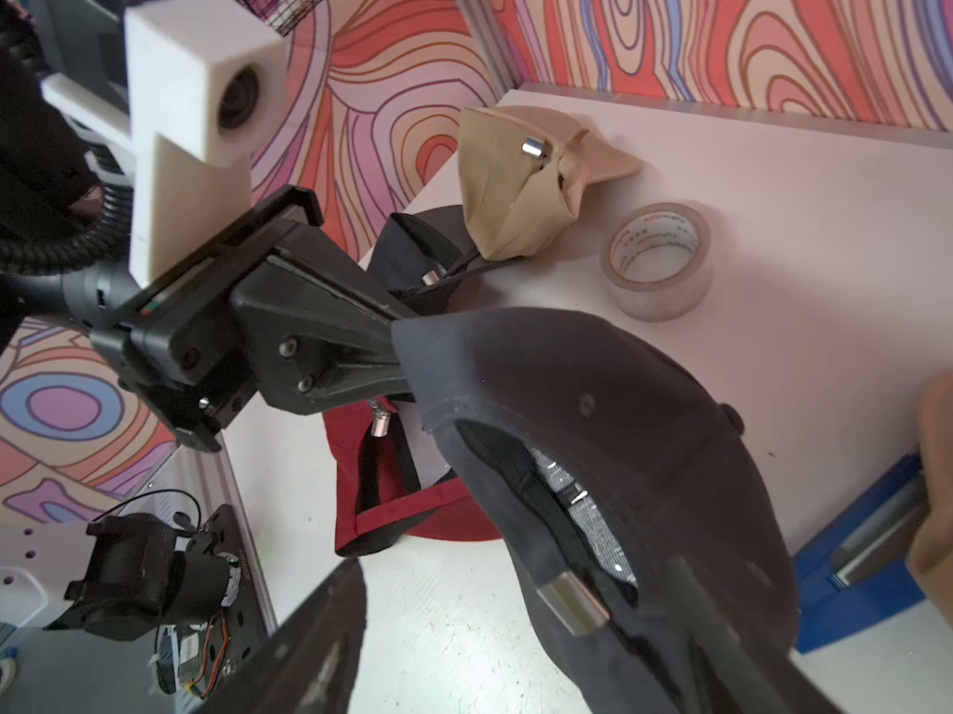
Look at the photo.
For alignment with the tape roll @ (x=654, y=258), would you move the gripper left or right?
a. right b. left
a
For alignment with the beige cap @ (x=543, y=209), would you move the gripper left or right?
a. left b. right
b
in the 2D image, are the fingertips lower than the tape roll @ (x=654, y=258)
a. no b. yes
b
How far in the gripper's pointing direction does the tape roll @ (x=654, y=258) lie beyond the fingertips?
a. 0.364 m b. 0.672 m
a
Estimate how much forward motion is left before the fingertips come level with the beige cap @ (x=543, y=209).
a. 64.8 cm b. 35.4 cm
b
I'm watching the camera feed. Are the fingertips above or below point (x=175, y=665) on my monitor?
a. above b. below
a
